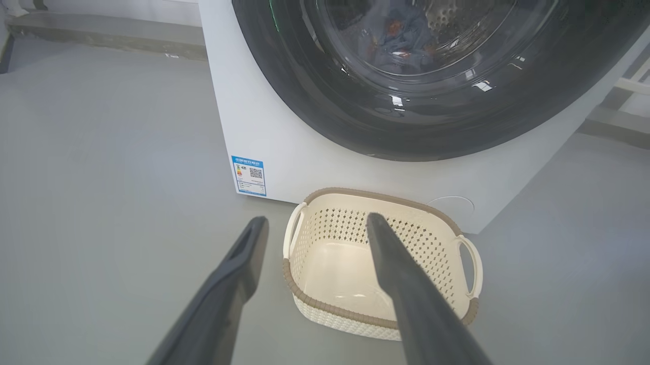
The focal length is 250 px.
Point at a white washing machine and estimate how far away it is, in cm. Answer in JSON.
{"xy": [412, 99], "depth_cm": 35.7}
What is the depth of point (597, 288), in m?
0.51
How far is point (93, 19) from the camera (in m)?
1.07
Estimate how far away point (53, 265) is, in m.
0.43
